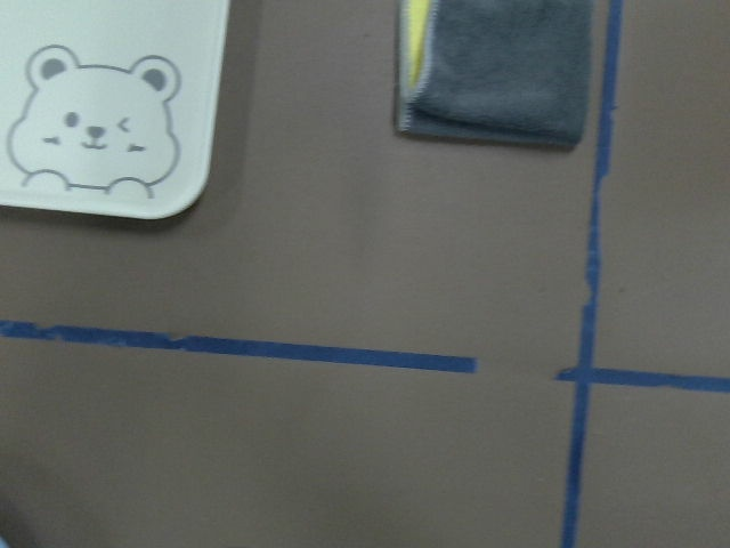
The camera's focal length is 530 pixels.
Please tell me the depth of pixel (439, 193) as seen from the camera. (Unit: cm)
It's 35.2 cm away.
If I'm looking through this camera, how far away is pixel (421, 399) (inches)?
Maybe 13.7 in.
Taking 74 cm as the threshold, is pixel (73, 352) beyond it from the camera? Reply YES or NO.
NO
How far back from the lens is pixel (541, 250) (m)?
Close to 0.356 m.
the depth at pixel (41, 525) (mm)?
326 mm from the camera.
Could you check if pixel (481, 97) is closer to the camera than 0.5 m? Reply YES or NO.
YES
